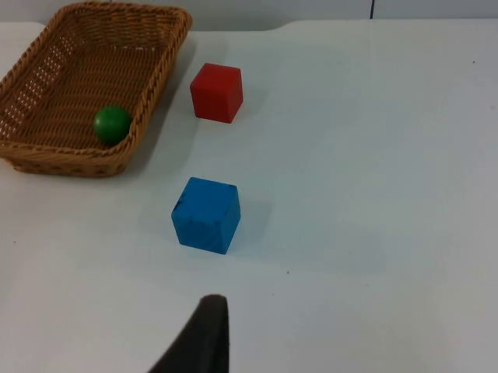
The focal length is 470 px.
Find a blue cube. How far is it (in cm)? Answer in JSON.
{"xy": [207, 215], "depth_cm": 42.9}
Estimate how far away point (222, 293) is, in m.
0.433
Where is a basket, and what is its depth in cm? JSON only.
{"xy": [156, 74], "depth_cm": 55.6}
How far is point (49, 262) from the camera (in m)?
0.468
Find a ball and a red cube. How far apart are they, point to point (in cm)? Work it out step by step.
Ball: at (112, 122), depth ≈ 52.6 cm
Red cube: at (217, 92), depth ≈ 55.1 cm
Gap in the image plane ≈ 12.1 cm
Depth gap = 55.1 - 52.6 = 2.5 cm
Straight-line distance = √(gap in the image plane² + depth gap²) = √(12.1² + 2.5²) = 12.4 cm
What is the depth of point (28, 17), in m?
0.769
